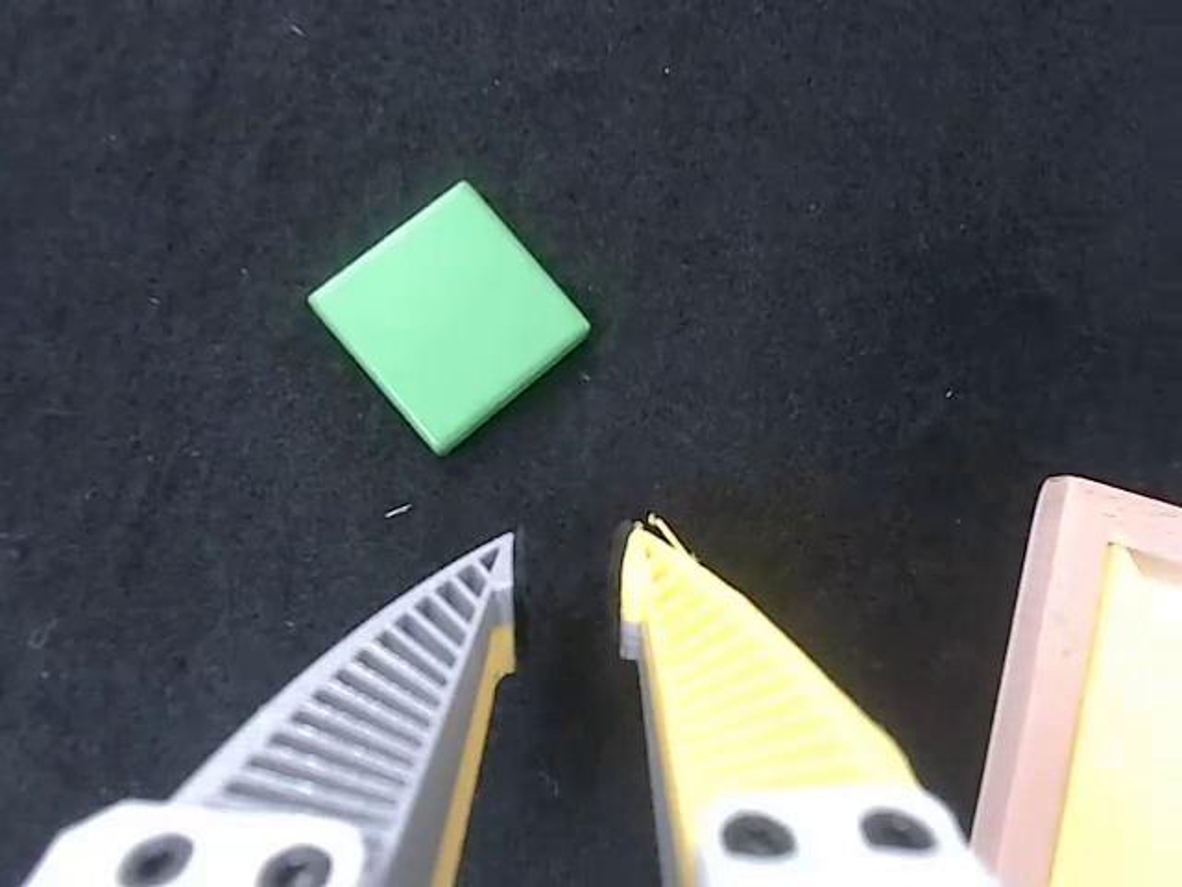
width (the green square) - 3 centimetres
sensor-to-green square distance - 14 centimetres
